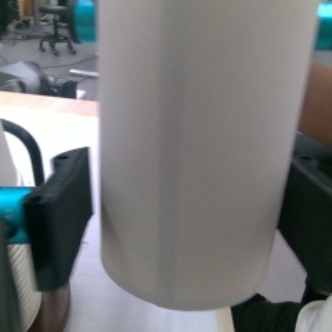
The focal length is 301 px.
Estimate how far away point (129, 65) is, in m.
0.078
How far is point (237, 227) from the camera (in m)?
0.086
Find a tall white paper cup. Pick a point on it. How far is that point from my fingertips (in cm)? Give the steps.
Where the fingertips would meet: at (181, 182), depth ≈ 11.2 cm
Tall white paper cup: at (198, 138), depth ≈ 7.7 cm
Ahead = object depth - fingertip depth = 7.7 - 11.2 = -3.5 cm
Right of the fingertips ≈ 0.1 cm
Down from the fingertips ≈ -1.3 cm
Straight-line distance = √(ahead² + right² + down²) = √((-3.5)² + 0.1² + (-1.3)²) = 3.7 cm
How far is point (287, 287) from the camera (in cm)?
106.3
